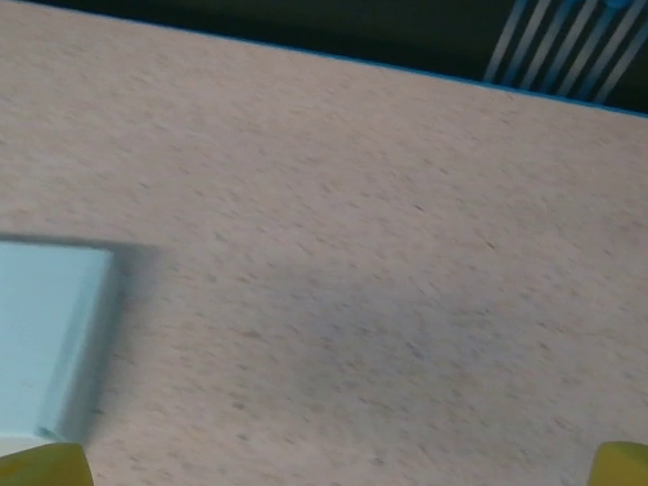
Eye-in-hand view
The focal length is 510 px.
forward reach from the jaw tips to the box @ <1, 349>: 132 mm
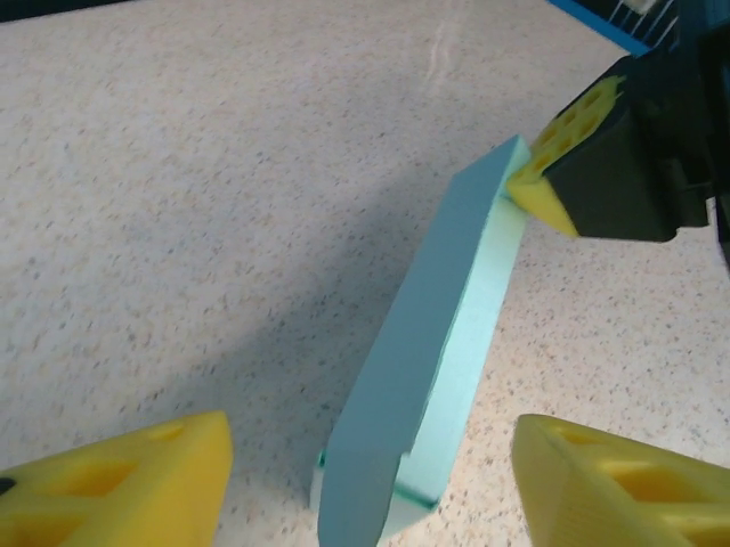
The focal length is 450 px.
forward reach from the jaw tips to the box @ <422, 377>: 49 mm
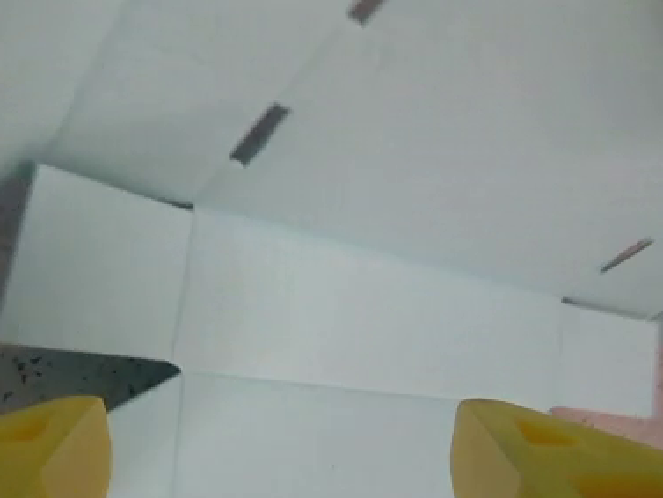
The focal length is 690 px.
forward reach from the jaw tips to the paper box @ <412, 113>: 79 mm
